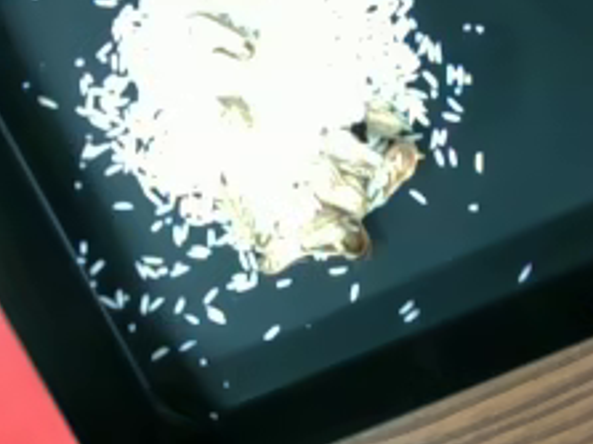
The distance between the lens and the point at [179, 426] is 30.6 centimetres.
The direct distance between the point at [179, 426] and the point at [91, 392] works out to 3.6 centimetres.
The point at [445, 190] and the point at [514, 131] are 2.9 centimetres apart.
